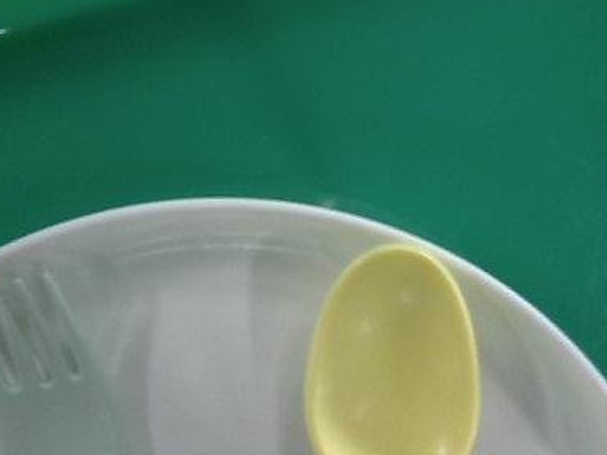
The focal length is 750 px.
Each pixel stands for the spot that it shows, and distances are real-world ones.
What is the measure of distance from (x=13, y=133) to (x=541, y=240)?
11.5 centimetres

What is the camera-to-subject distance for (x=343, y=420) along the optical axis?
0.146m

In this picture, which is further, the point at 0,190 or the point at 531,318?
the point at 0,190

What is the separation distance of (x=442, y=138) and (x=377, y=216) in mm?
22

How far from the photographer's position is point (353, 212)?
16.2cm

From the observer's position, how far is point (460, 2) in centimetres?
15.6

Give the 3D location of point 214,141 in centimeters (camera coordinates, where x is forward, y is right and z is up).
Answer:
(16.1, -1.9, 1.8)

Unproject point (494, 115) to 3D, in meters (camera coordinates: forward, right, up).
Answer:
(0.159, 0.041, 0.024)

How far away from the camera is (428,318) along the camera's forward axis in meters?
0.145

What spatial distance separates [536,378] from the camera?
0.493 ft

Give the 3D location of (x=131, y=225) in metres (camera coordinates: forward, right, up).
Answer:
(0.147, -0.033, 0.000)

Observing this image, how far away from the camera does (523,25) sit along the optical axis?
0.156m

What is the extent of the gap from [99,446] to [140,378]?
0.053ft

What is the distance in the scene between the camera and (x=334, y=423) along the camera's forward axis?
0.146 metres

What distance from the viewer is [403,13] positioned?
0.513ft

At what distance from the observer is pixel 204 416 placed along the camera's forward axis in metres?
0.161

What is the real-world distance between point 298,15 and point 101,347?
3.16 inches

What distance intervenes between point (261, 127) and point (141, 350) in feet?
0.174

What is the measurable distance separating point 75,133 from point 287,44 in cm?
4.9
